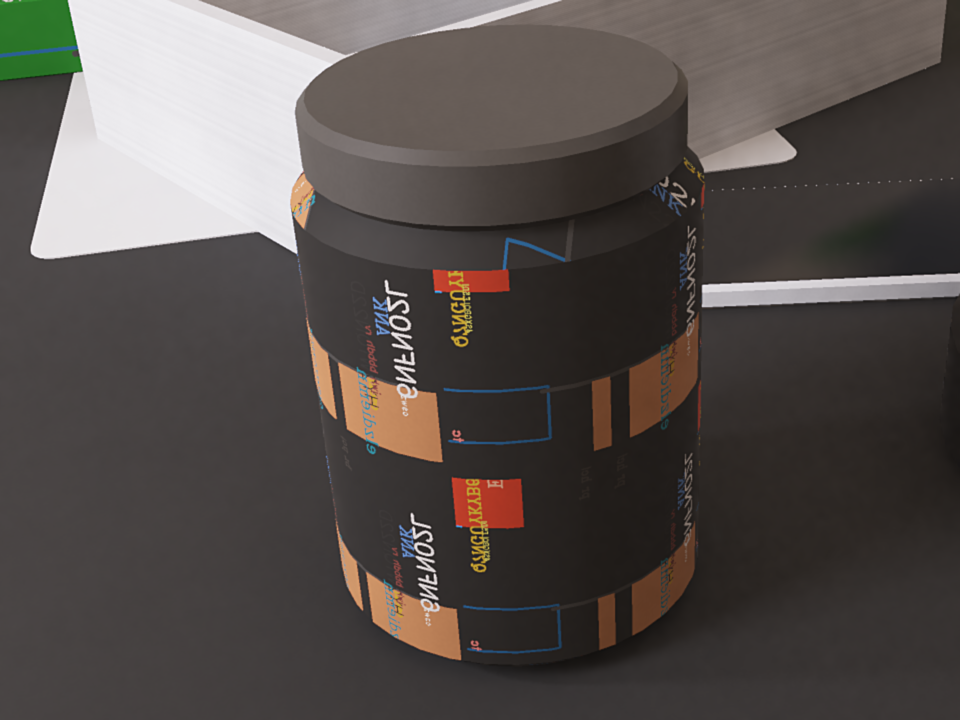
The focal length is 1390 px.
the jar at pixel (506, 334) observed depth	25 cm.
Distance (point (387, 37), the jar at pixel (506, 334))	43 cm.
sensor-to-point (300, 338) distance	42 cm.
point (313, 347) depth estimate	28 cm.
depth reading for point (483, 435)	26 cm.
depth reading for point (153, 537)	34 cm.
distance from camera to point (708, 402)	38 cm.
